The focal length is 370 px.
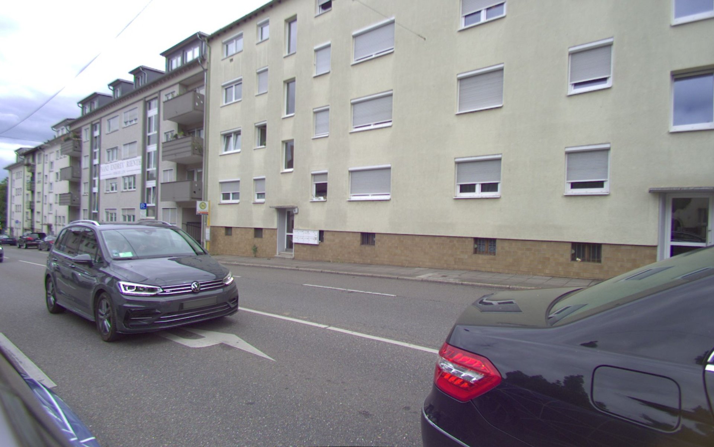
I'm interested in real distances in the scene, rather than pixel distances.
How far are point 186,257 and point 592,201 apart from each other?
34.8 feet

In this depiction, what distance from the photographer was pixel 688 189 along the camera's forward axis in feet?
30.3

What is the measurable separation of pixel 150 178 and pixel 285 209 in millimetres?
16786

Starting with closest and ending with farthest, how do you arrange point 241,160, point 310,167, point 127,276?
1. point 127,276
2. point 310,167
3. point 241,160

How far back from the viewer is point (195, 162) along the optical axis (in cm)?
2521

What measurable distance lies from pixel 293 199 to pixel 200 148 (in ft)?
30.1

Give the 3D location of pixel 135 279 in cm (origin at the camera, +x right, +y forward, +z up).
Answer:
(-283, 486, -72)

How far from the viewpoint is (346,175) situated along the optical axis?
1631 centimetres

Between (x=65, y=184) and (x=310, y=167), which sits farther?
(x=65, y=184)

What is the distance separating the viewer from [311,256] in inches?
694

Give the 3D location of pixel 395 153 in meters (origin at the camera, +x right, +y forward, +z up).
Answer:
(1.75, 14.72, 2.65)

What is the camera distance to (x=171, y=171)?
2693cm

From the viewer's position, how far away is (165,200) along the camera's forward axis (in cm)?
2520

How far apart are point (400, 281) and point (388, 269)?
2374 millimetres

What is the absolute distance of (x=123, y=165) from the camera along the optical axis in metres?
32.5

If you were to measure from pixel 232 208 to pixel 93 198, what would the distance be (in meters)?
25.3

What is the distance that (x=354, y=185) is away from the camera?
1619 cm

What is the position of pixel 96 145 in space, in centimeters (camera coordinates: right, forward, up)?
(-2619, 3810, 762)

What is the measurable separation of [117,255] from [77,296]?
0.93m

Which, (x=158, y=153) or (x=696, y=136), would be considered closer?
(x=696, y=136)

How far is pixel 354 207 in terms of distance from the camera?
15995 mm

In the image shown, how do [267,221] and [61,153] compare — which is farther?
[61,153]

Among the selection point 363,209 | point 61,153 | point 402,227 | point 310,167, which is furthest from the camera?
point 61,153
